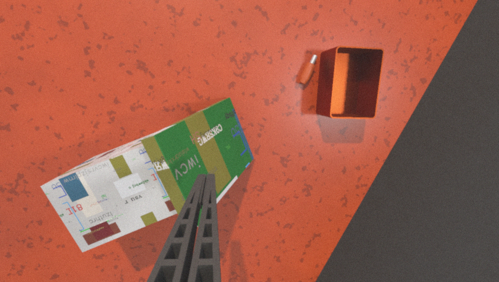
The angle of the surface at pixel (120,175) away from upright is 90 deg.
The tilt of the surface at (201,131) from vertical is 31 deg.
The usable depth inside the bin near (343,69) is 39 millimetres.
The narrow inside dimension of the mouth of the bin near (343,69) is 50 millimetres.
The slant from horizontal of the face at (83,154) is 0 deg.
